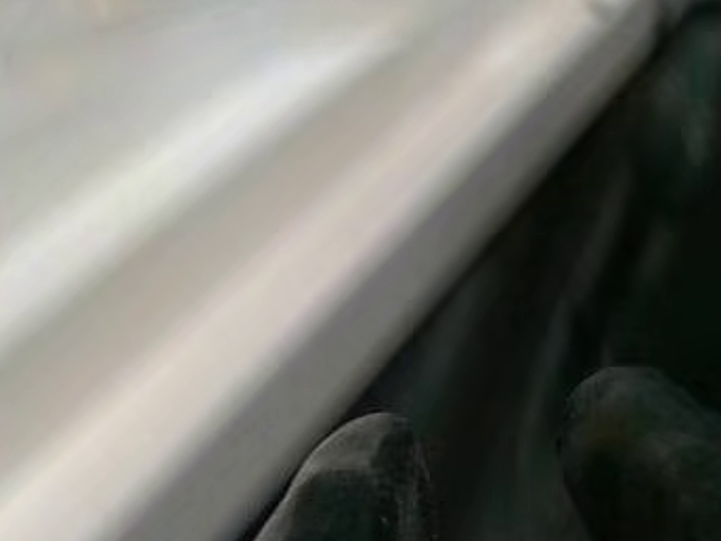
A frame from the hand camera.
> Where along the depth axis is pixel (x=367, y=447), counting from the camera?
8.3 cm, roughly.
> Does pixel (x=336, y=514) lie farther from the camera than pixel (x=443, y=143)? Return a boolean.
False
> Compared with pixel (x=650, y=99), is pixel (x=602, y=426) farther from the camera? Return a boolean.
False
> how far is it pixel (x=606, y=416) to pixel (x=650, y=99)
Best guess: 22.7 cm.
